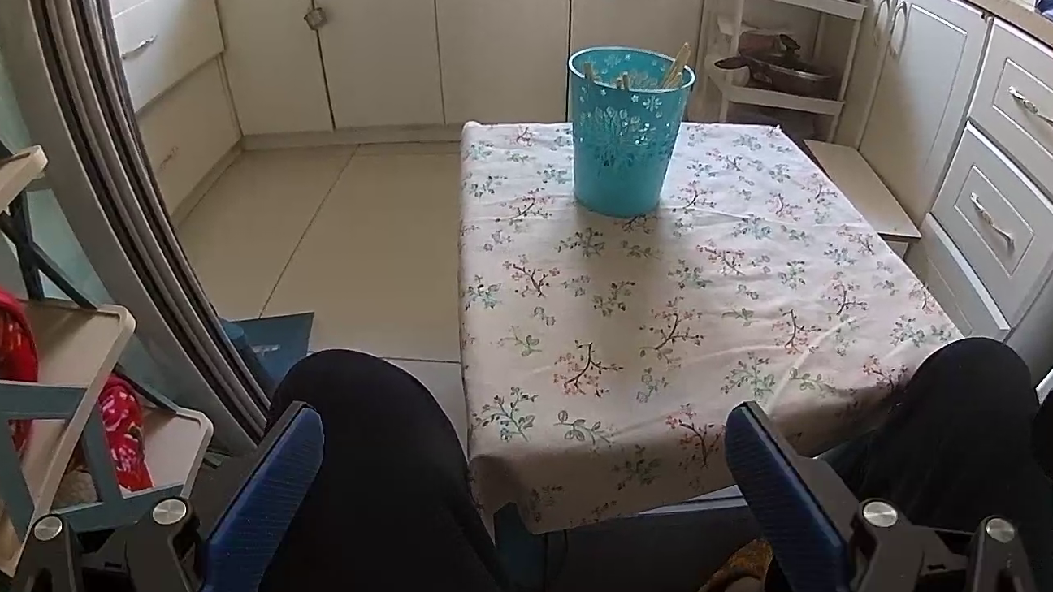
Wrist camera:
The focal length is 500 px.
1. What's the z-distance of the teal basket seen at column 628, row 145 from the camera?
48.1 cm
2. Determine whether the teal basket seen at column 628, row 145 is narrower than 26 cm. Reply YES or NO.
YES
